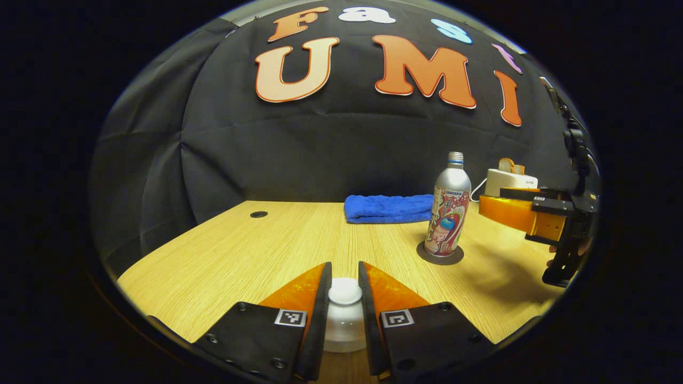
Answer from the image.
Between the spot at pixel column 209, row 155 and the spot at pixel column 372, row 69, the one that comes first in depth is the spot at pixel column 372, row 69.
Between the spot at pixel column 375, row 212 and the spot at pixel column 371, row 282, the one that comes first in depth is the spot at pixel column 371, row 282.
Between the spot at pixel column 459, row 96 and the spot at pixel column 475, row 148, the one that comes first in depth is the spot at pixel column 459, row 96.
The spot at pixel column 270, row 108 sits 0.463 meters from the camera.
